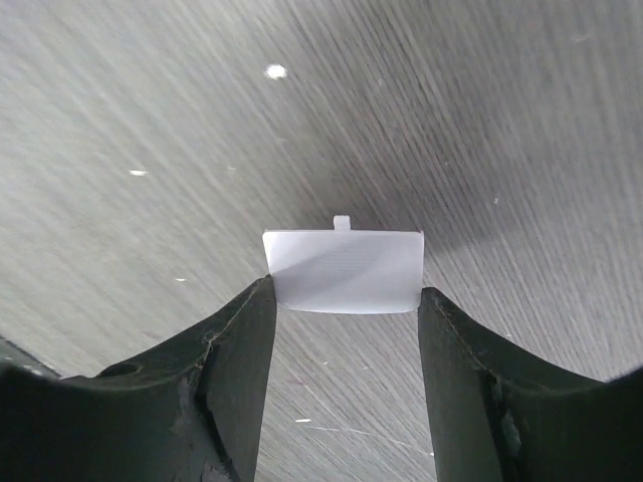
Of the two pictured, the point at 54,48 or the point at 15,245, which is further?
the point at 15,245

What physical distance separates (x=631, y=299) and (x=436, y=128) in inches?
4.32

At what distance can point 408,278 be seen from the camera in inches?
5.96

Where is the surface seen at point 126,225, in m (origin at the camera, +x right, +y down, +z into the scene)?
(-0.073, -0.006, 0.169)

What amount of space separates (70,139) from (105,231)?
0.038 meters

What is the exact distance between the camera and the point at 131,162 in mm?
152

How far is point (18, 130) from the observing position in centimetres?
15.0

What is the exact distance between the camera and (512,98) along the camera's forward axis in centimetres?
12.2

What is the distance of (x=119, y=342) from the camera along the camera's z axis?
8.43 inches

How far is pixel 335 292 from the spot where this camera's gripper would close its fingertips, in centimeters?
0.7

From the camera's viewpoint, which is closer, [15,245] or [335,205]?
[335,205]

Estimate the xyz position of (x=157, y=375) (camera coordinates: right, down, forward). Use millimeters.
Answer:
(-26, 21, 71)

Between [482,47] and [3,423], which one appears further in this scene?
[482,47]

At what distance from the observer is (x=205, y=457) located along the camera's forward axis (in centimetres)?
7.9

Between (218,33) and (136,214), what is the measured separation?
0.247 ft

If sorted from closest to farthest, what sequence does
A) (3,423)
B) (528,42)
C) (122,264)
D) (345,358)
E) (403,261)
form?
(3,423), (528,42), (403,261), (122,264), (345,358)

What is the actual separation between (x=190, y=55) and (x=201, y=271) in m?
0.084

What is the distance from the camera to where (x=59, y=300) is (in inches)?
7.89

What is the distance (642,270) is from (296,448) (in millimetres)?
206

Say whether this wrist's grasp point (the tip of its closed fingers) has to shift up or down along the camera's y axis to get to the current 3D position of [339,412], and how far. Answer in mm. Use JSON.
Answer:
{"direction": "down", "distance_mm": 74}

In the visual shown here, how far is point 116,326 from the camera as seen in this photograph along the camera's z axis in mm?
207

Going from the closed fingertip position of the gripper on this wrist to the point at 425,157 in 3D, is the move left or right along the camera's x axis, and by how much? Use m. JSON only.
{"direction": "right", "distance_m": 0.024}

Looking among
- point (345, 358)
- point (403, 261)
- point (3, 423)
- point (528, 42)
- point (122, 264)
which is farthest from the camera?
point (345, 358)

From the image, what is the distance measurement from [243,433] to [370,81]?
100 millimetres

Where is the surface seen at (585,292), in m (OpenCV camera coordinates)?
(0.104, 0.020, 0.162)

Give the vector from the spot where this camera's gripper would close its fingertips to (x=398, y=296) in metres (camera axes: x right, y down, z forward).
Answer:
(0.018, 0.002, 0.003)

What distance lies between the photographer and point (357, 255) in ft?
0.491
